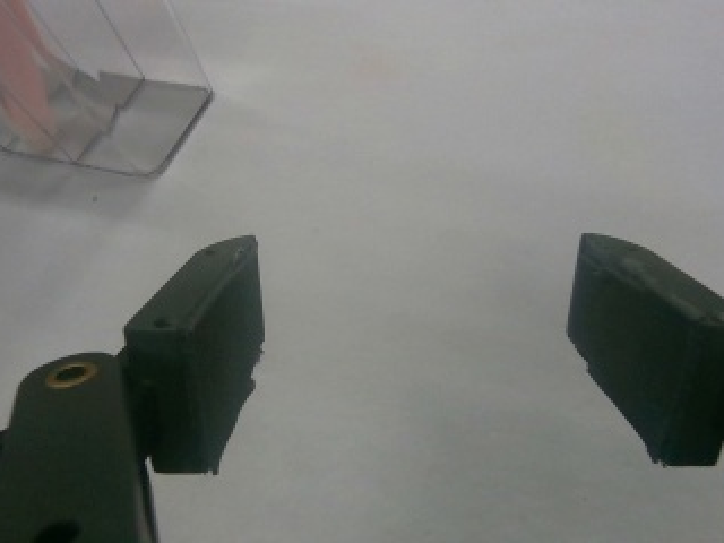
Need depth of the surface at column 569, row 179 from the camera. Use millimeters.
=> 184 mm
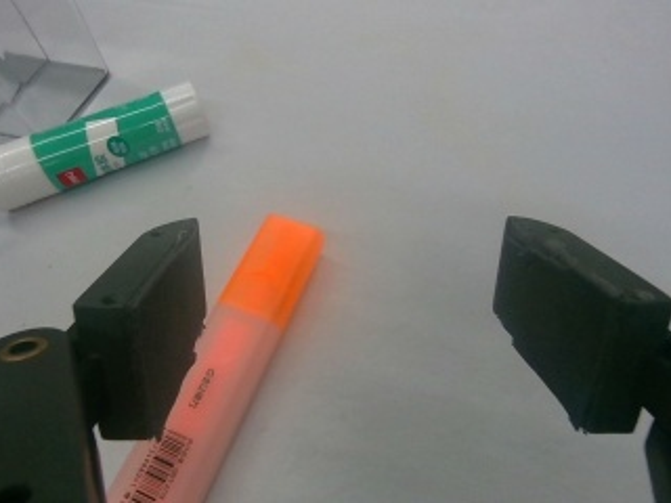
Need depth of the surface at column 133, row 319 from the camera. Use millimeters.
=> 66 mm
